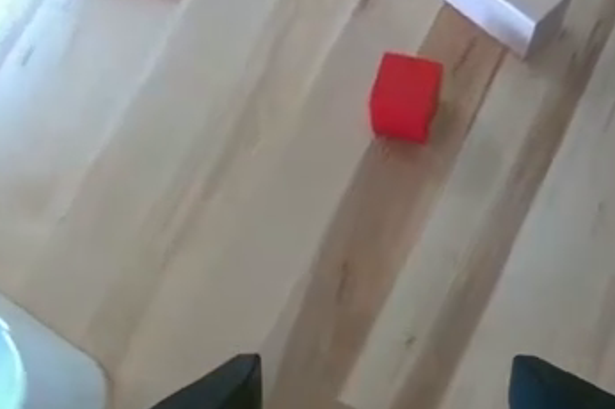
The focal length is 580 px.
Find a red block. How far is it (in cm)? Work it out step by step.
Pixel: (407, 82)
Opposite edges: (397, 137), (412, 58)
Size in the image = sqrt((412 - 397)^2 + (137 - 58)^2) = 80 px
Physical size: about 3.7 cm
Depth = focal length * physical size / size in the image = 580 * 3.7 / 80 = 26.8 cm
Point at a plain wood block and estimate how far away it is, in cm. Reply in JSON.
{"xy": [514, 11], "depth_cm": 27.8}
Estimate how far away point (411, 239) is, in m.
0.29
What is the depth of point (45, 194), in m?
0.32
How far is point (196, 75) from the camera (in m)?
0.32
